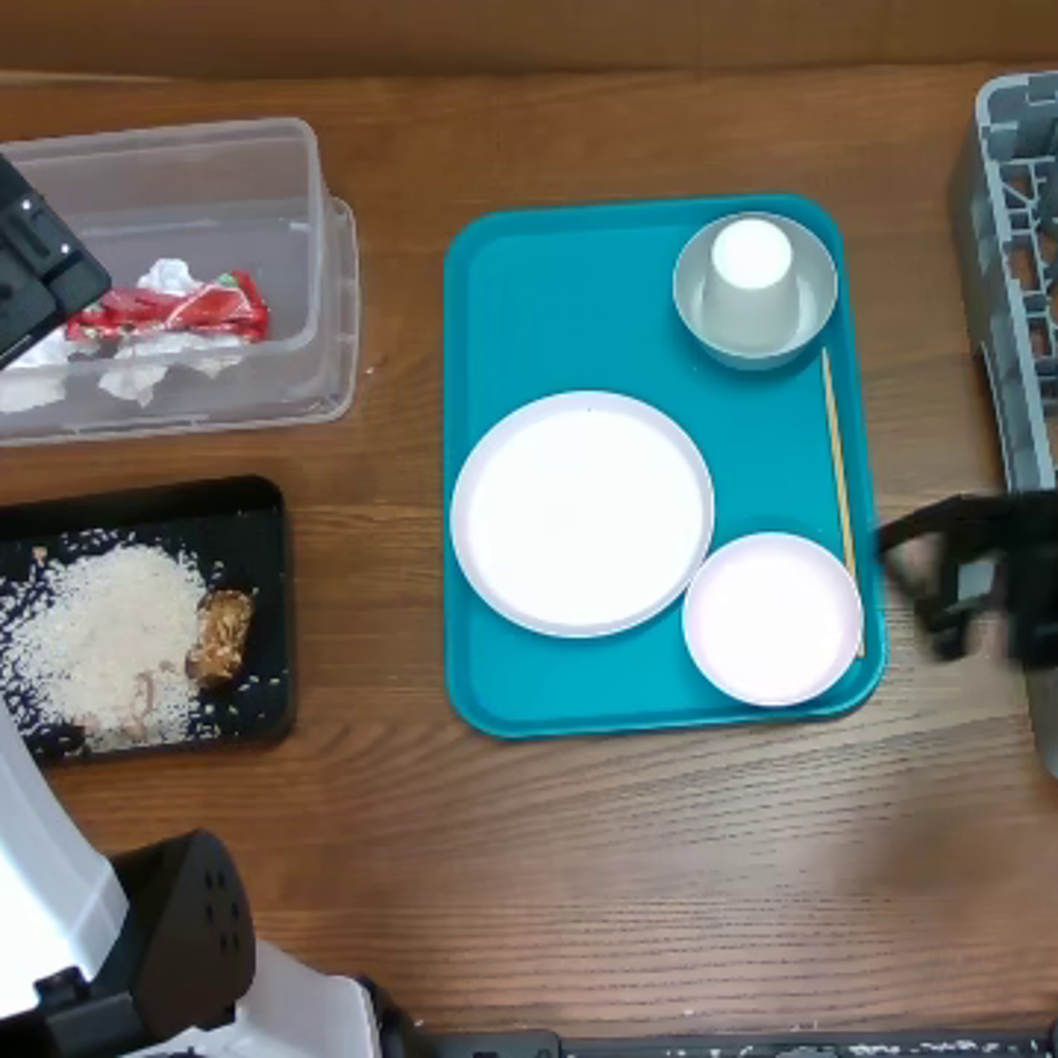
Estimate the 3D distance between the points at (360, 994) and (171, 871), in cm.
25.5
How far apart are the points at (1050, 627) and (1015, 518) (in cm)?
4.6
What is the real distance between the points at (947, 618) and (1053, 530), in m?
0.054
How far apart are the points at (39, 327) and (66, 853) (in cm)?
21.8
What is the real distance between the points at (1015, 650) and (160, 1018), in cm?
32.8
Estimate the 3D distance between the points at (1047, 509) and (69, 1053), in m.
0.378
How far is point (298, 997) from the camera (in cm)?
60.9
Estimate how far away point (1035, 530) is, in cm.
51.5
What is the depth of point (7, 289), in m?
0.510
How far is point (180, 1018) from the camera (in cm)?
41.9
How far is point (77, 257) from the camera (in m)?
0.535
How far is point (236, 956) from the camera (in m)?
0.483
